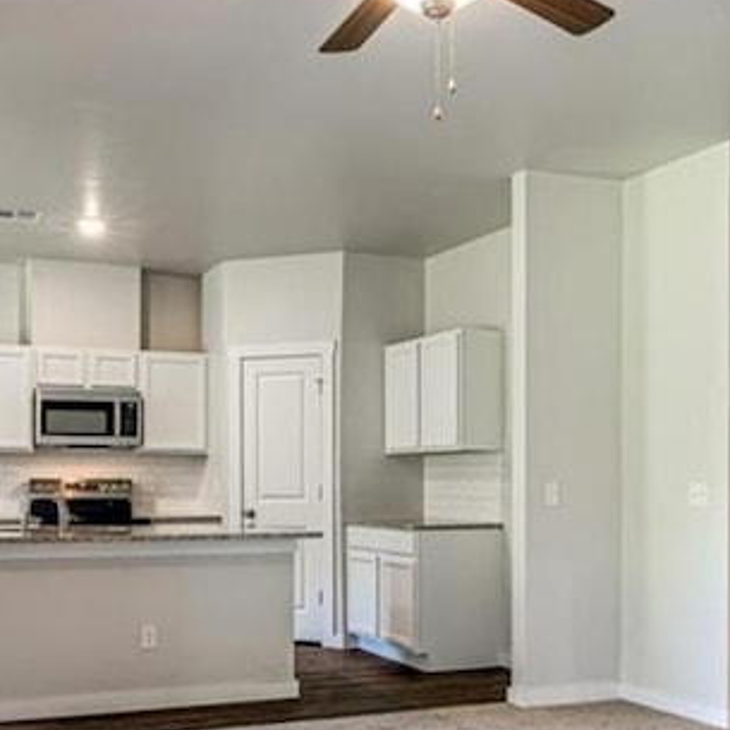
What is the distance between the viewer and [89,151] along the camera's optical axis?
192 inches

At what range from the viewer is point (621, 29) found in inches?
145

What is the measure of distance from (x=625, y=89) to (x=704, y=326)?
51.3 inches

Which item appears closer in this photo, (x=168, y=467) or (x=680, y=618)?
(x=680, y=618)

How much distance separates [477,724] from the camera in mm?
4672

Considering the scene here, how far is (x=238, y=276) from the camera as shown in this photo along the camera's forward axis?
24.2 feet

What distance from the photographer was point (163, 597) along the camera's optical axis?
5.05 m

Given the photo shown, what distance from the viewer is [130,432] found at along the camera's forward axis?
280 inches

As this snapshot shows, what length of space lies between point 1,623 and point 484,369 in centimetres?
323

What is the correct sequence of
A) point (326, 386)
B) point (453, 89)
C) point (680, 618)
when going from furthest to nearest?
point (326, 386), point (680, 618), point (453, 89)

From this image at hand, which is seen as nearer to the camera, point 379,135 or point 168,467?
point 379,135

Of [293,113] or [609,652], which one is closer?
[293,113]

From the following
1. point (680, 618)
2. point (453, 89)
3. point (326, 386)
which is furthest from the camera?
point (326, 386)

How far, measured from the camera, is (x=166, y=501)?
750 cm

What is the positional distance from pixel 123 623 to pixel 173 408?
2.62 meters

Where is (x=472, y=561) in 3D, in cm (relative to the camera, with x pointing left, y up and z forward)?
(-64, -118, 621)

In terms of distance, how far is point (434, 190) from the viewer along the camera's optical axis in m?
5.71

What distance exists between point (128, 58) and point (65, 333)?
12.2ft

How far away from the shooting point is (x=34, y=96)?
13.6 feet

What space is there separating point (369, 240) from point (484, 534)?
2039 mm

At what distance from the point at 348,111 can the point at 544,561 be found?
2363 mm

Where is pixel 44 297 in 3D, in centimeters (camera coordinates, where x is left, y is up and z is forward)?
(222, 46, 716)

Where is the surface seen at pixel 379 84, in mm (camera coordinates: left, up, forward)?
(-48, 1066, 4140)
